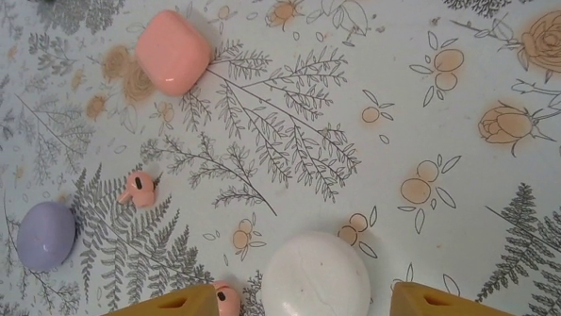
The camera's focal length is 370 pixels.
Q: State whether the small pink rounded case @ <173, 52> appears to the right or left of the fingertips in the image.
[A] right [B] left
A: B
Q: Ignoring left and right, is the salmon-pink earbud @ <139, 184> up or down from the small pink rounded case @ <173, 52> in the picture?
[A] down [B] up
A: A
Q: Is the claw currently positioned left of the salmon-pink earbud?
[A] Yes [B] No
A: B
